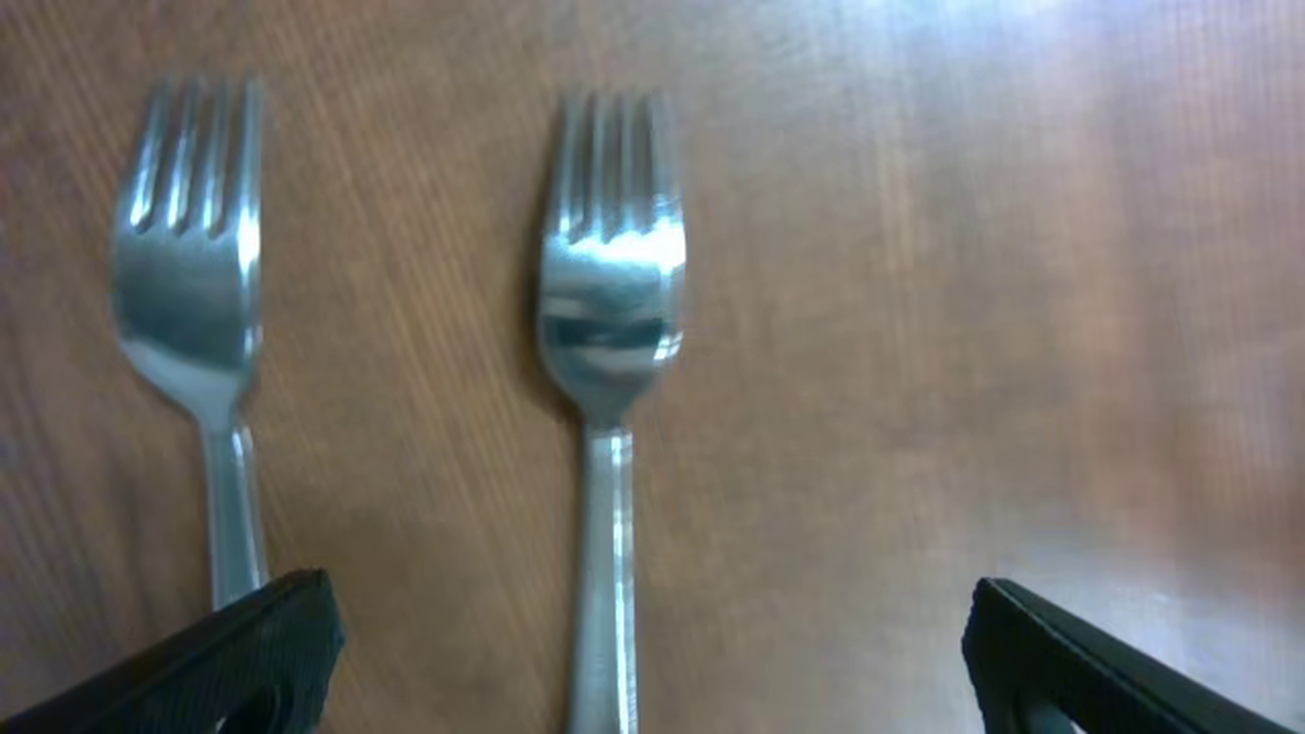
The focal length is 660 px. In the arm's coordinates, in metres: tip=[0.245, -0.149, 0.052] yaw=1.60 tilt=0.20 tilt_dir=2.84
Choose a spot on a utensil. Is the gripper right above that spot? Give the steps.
Utensil: pixel (184, 221)
Going straight down, the gripper lands at: (630, 446)
Error right in the image ≈ -0.090 m
Error up in the image ≈ 0.053 m
Image right, in the arm's axes = (cos(yaw), sin(yaw)) = (cos(1.60), sin(1.60)) = (-0.029, 1.000)
Image up, in the arm's axes = (-sin(yaw), cos(yaw)) = (-1.000, -0.029)
Move = error right × image right + error up × image up = -0.090 × (-0.029, 1.000) + 0.053 × (-1.000, -0.029) = (-0.050, -0.092) m
Goal = tip + move = (0.245, -0.149) + (-0.050, -0.092) = (0.195, -0.241) m
Length of the move = √((-0.050)² + (-0.092)²) = 0.105 m
Lined up (within 0.02 m)? 0.105 ≥ 0.02, so no
